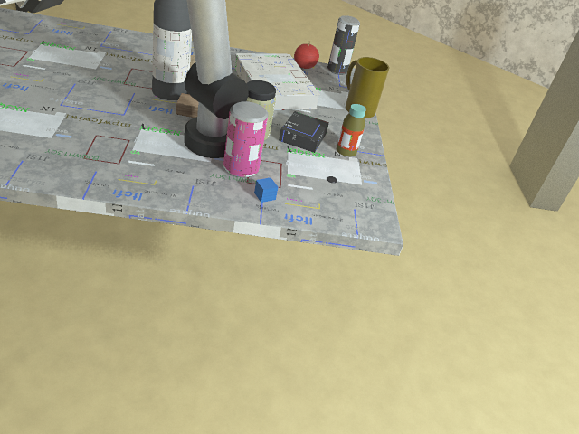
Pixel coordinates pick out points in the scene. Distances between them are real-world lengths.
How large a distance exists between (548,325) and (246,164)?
1219 millimetres

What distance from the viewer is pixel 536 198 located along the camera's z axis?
7.206ft

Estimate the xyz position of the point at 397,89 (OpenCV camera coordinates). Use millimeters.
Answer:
(546, -646, 2858)

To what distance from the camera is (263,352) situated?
148.0 cm

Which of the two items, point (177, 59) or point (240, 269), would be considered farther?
point (240, 269)

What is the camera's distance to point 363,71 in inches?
47.72

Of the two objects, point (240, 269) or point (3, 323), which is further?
point (240, 269)

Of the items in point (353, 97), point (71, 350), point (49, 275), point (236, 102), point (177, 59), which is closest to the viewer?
point (236, 102)

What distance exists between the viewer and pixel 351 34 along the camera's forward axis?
1.358 meters

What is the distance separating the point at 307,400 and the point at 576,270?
114.8cm

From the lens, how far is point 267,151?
110.1 centimetres

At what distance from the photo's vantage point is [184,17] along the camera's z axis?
108.4cm

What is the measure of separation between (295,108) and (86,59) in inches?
18.86

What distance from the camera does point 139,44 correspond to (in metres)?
1.364

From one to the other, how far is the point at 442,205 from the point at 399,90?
3.035 feet

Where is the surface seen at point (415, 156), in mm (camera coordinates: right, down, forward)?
(530, -253, 2376)

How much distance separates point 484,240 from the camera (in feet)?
6.598

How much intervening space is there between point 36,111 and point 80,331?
61.0 cm

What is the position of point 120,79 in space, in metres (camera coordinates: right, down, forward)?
(-0.364, -0.297, 1.220)

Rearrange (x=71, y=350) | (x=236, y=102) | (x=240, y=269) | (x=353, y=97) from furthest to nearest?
(x=240, y=269), (x=71, y=350), (x=353, y=97), (x=236, y=102)

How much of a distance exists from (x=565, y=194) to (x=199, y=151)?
1.680 metres

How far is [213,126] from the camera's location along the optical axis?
1.027 meters

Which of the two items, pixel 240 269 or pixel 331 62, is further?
pixel 240 269
